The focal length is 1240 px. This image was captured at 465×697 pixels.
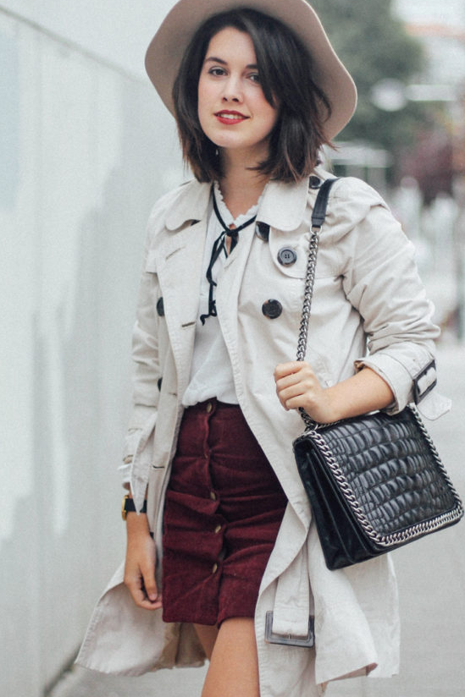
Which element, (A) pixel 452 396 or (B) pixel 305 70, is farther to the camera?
(A) pixel 452 396

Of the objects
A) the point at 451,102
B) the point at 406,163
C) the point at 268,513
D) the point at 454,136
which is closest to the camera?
the point at 268,513

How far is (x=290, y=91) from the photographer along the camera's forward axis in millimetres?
2542

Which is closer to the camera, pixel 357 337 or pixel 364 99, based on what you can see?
pixel 357 337

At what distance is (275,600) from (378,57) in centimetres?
5355

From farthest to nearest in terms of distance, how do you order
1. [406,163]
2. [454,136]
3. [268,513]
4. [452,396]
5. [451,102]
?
[406,163]
[451,102]
[454,136]
[452,396]
[268,513]

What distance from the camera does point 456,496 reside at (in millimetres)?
2507

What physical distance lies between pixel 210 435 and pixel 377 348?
0.37 m

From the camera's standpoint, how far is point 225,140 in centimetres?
253

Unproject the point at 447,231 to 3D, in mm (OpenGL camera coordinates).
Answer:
(12747, 6949, -73673)

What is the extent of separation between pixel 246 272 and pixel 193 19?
1.93 ft

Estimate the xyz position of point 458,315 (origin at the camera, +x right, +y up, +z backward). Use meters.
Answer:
(3.80, 0.55, -20.91)

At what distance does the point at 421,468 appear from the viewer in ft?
8.04

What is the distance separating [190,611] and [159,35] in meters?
1.24

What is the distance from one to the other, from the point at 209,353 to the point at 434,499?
53 cm

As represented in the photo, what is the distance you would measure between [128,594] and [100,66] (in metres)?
2.50

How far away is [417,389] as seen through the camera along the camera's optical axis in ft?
8.01

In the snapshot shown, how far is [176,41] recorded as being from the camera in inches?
108

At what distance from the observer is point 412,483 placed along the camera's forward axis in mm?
2408

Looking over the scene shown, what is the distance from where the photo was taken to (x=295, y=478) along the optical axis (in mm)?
2382

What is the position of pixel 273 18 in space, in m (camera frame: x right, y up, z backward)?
(0.08, 0.69, -2.59)

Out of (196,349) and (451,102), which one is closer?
(196,349)

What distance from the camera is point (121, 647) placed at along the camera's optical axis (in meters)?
2.74
